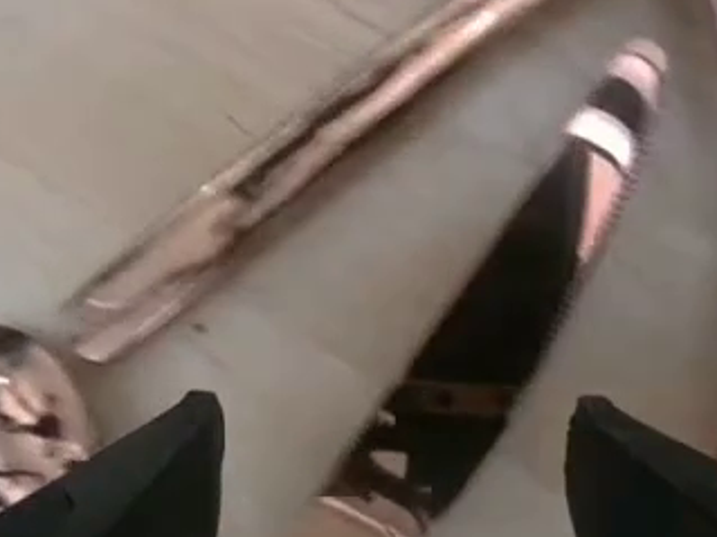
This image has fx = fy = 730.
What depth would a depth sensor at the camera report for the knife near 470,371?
119 millimeters

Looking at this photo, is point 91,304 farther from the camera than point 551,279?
yes

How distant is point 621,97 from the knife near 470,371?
51 millimeters

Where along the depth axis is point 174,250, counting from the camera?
138 millimeters

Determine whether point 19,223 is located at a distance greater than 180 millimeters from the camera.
no

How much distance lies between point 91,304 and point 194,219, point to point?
27 millimeters

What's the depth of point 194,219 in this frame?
138 millimeters

